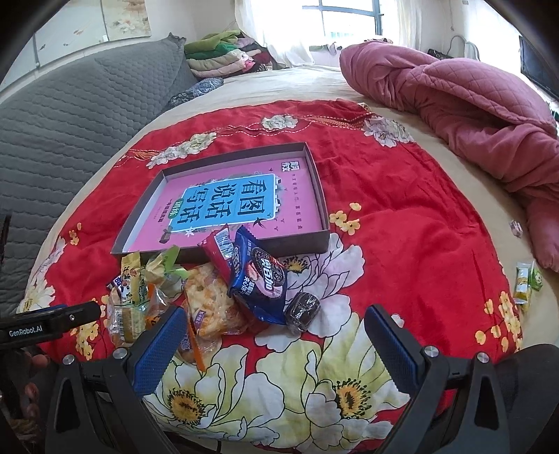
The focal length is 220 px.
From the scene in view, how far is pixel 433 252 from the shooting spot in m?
0.21

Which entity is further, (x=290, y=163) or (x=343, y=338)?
(x=290, y=163)

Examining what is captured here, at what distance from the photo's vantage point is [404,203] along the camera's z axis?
0.922 feet

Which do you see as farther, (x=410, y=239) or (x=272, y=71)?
(x=272, y=71)

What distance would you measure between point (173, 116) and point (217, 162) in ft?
2.26

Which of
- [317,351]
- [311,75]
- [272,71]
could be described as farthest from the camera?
[272,71]

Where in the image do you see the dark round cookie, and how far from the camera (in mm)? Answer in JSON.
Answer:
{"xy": [303, 311], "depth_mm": 177}

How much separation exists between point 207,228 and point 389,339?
0.26 m

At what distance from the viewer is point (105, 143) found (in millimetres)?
626

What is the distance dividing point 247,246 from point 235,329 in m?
0.08

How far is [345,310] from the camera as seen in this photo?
0.595ft

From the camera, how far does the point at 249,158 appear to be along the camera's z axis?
379mm

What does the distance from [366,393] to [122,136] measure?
117.3 centimetres

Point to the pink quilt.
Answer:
(454,91)

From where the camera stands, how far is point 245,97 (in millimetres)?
752

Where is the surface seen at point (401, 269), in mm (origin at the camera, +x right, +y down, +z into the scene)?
(128, 25, 193)

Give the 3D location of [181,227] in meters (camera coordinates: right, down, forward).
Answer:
(-0.142, -0.026, 0.298)

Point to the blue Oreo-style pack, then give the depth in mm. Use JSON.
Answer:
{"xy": [259, 279], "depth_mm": 172}

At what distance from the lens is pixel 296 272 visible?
227 millimetres

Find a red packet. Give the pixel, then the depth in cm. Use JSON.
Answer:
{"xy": [217, 251], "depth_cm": 20.1}

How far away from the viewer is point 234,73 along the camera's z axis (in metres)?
1.37
